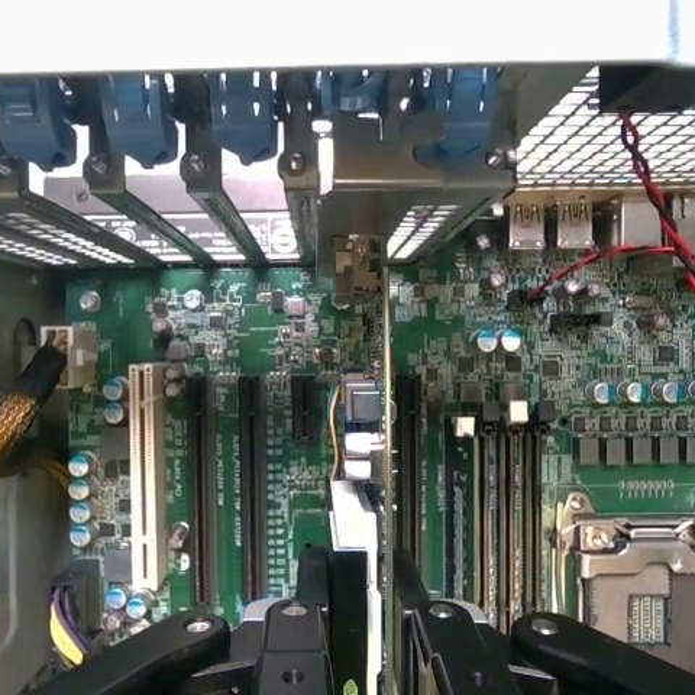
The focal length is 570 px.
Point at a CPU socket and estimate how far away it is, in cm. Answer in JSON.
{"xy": [655, 579], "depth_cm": 22.3}
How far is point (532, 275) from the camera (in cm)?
22.5
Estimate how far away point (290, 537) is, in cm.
22.9
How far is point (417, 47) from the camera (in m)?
0.076
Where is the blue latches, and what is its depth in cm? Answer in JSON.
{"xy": [139, 115], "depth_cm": 10.3}
